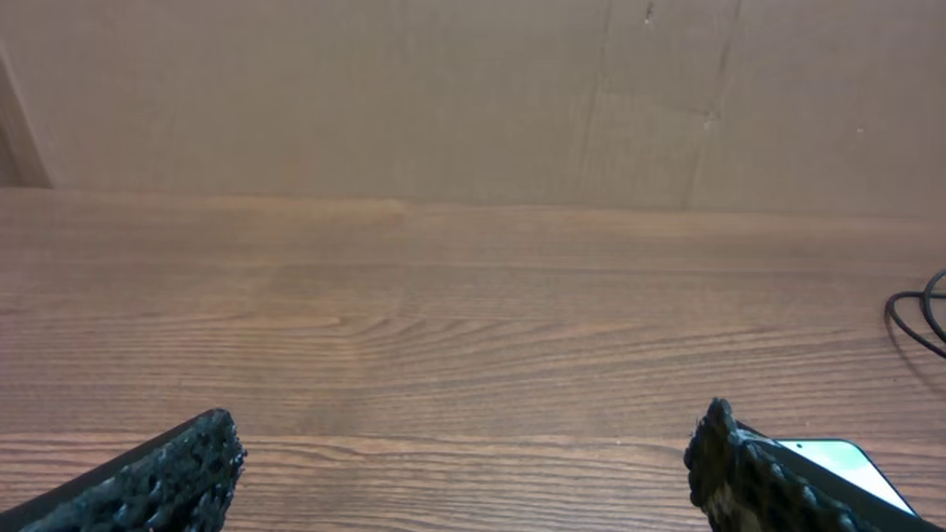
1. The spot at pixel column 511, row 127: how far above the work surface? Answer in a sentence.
It's 9.4 cm up.
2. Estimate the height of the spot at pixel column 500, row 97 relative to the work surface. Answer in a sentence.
Its height is 12.8 cm.
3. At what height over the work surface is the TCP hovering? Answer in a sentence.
The drop is 16.7 cm.
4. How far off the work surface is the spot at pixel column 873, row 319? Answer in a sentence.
Its height is 0.0 cm.
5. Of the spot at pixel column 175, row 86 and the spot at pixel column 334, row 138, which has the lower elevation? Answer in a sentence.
It's the spot at pixel column 334, row 138.
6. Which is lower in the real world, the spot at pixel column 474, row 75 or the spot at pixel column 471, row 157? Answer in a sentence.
It's the spot at pixel column 471, row 157.
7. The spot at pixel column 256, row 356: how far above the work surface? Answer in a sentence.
Its height is 0.0 cm.
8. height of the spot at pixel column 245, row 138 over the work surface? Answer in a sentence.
Its height is 6.9 cm.
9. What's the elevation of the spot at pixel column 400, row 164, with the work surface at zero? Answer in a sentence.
Its height is 4.3 cm.
